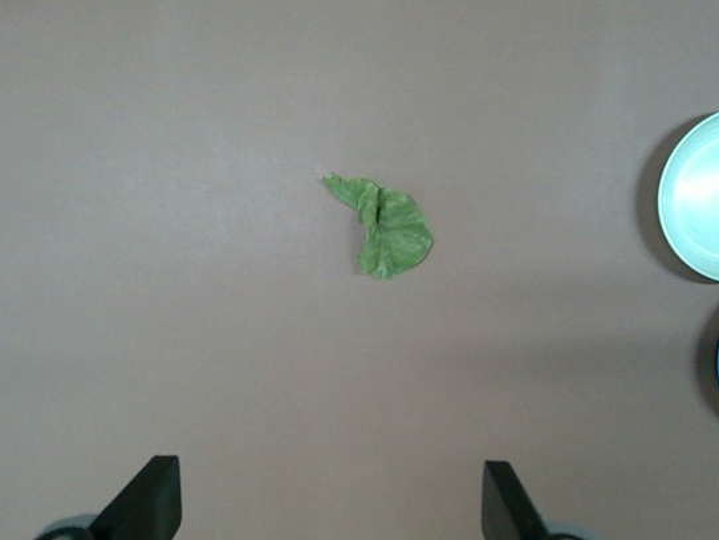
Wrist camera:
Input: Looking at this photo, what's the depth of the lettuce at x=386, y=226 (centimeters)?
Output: The lettuce at x=386, y=226 sits about 61.4 centimeters away.
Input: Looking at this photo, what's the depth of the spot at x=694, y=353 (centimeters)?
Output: The spot at x=694, y=353 sits about 61.0 centimeters away.
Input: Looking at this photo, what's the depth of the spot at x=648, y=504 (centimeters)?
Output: The spot at x=648, y=504 sits about 62.6 centimeters away.
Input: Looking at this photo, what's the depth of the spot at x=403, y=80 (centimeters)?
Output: The spot at x=403, y=80 sits about 61.1 centimeters away.
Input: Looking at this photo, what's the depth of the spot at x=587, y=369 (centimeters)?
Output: The spot at x=587, y=369 sits about 62.0 centimeters away.
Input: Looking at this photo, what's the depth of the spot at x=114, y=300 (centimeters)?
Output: The spot at x=114, y=300 sits about 65.4 centimeters away.
